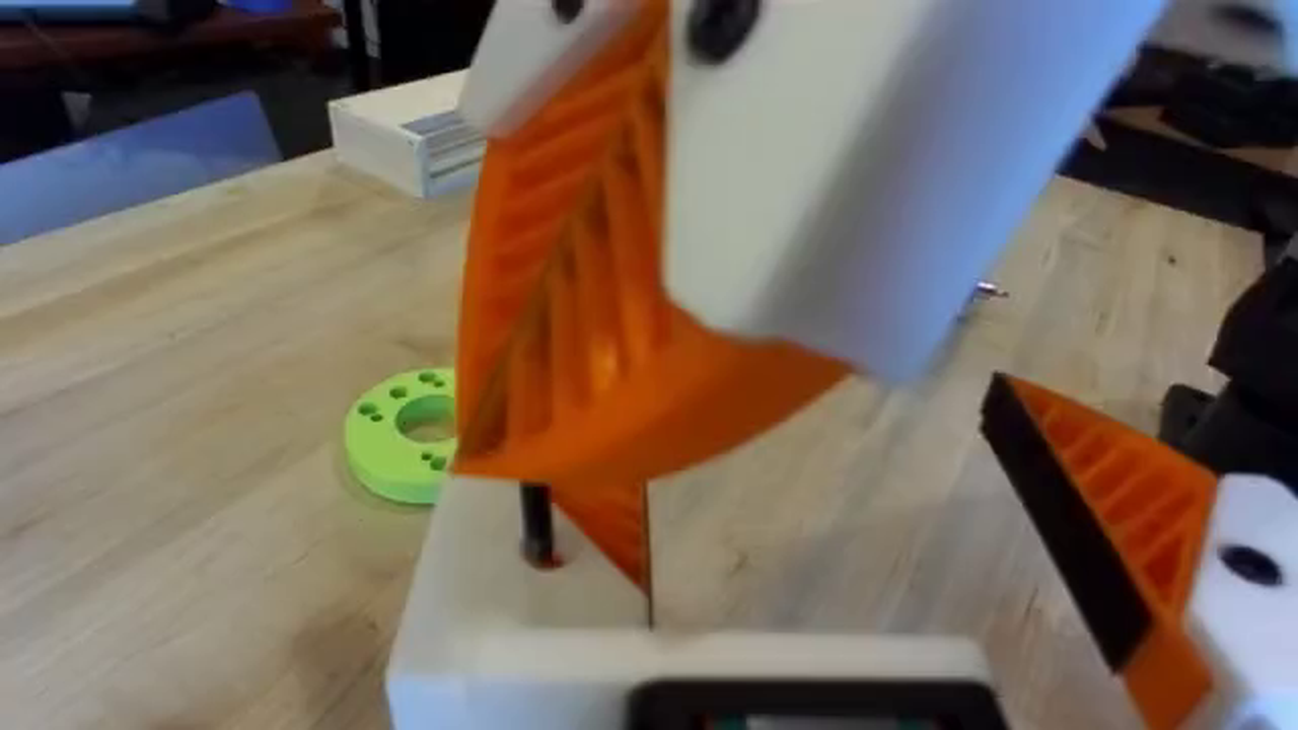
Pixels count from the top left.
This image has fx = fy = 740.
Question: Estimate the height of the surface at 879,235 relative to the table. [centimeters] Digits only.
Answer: 25.5

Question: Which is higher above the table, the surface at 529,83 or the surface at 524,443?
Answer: surface at 529,83

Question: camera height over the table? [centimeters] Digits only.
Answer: 28.3

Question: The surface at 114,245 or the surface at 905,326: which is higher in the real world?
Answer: surface at 905,326

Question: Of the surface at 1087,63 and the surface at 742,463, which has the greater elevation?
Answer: surface at 1087,63

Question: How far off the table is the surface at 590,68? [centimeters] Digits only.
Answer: 25.3

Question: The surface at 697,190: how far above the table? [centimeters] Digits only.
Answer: 25.4

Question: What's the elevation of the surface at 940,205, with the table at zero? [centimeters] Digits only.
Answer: 25.8

